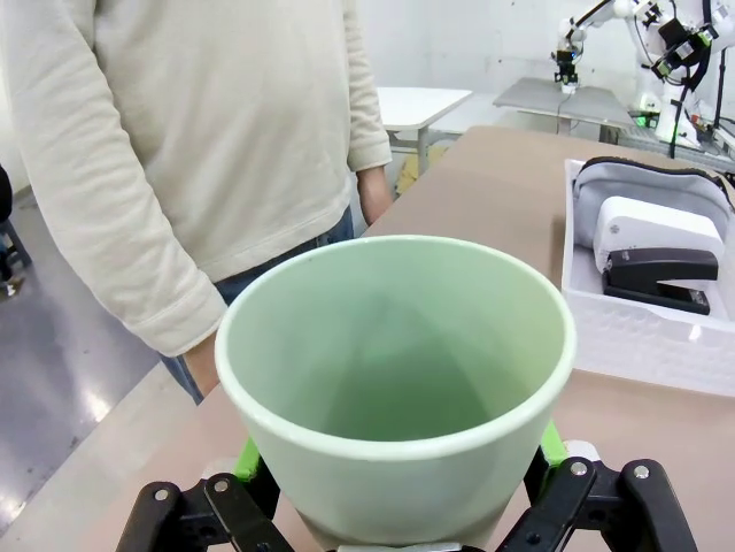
From where the picture was taken, the surface at (x=632, y=64) is about 2.41 metres away.
The distance from the camera to the surface at (x=495, y=18) comes out to 2.72 metres.
Relative to the camera, the surface at (x=264, y=369) sits at a depth of 0.11 metres.
Measured point to point, the surface at (x=93, y=420) and the surface at (x=583, y=221) are 1.80 metres apart.
